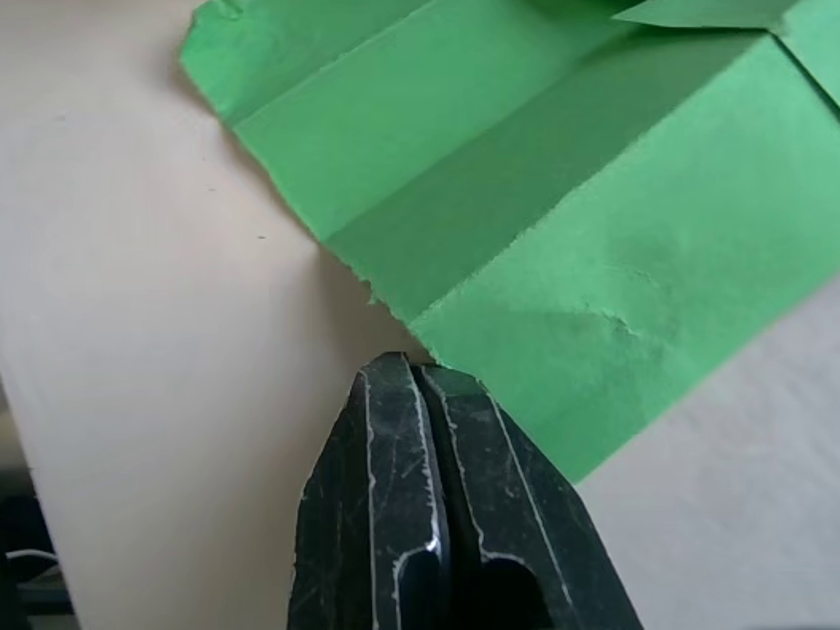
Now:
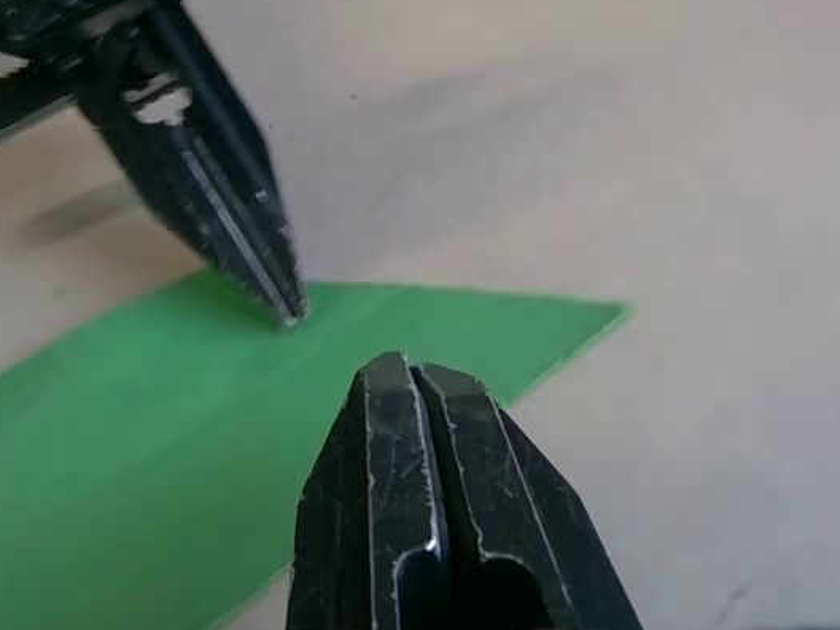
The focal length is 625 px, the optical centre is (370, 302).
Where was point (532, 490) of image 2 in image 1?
on the gripper
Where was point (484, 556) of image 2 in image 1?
on the gripper
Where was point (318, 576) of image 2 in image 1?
on the gripper
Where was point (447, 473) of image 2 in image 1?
on the gripper
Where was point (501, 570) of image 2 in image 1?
on the gripper
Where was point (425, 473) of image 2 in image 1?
on the gripper
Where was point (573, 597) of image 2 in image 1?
on the gripper
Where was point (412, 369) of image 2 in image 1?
on the gripper
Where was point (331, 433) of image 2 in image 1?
on the gripper
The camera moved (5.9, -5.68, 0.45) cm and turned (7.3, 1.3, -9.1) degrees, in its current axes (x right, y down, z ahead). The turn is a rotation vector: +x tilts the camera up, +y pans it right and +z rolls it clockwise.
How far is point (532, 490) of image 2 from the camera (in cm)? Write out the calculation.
Same point in image 1: it moves with the camera, so can't triangulate
Depth by eye ~ 6.6 cm
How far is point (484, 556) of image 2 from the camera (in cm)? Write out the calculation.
Same point in image 1: it moves with the camera, so can't triangulate
Depth by eye ~ 5.7 cm
